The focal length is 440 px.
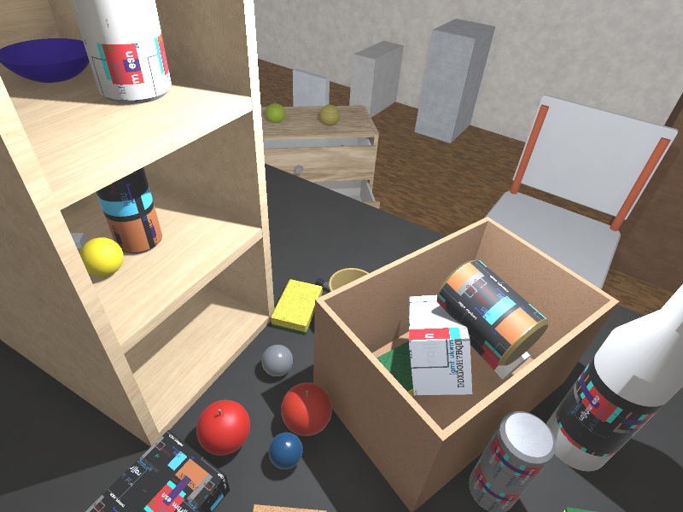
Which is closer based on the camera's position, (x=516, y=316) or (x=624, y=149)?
(x=516, y=316)

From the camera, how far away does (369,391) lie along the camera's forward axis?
0.469 m

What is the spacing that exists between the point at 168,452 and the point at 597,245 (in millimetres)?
1540

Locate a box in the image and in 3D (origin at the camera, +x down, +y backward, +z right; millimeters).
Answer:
[438, 350], at (107, -499, 110)

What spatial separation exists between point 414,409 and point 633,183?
1.501 metres

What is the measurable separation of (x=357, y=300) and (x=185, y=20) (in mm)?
355

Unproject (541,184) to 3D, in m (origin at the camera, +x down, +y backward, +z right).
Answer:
(-0.274, -1.699, 0.771)

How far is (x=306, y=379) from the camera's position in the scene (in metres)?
0.616

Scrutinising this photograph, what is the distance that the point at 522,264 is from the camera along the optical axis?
0.612 metres

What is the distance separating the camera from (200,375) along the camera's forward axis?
59.6 cm

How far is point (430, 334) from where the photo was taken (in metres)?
0.508

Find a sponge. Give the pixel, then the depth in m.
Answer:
(296,307), 0.683 m

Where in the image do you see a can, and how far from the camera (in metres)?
(511,461), 0.424 metres

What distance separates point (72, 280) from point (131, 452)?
0.283 meters

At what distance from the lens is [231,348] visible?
631mm

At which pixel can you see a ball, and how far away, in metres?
(102, 257), 0.462 metres

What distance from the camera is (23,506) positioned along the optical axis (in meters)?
0.478

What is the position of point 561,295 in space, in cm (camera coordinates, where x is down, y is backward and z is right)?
(5.2, -57.9, 28.8)

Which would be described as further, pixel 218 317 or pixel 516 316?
pixel 218 317

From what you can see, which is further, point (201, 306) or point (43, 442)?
point (201, 306)

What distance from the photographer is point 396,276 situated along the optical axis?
56.6 centimetres
